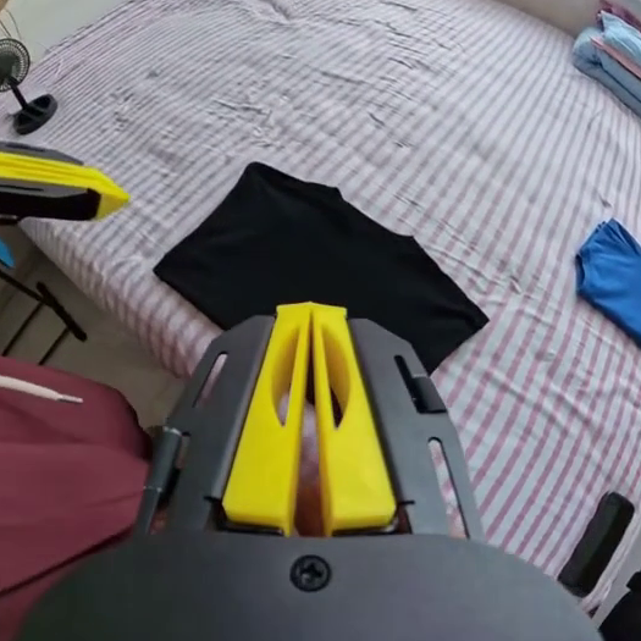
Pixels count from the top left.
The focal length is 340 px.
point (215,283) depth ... 58.0 cm.
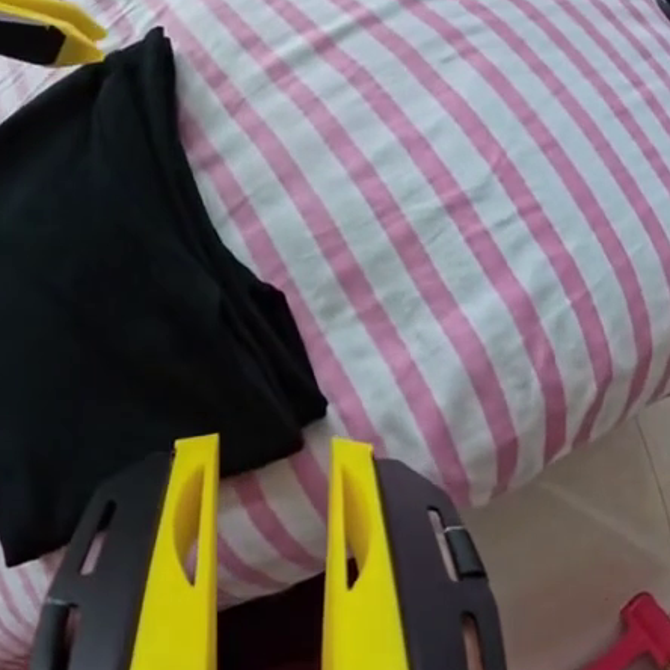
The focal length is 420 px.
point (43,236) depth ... 25.1 cm.
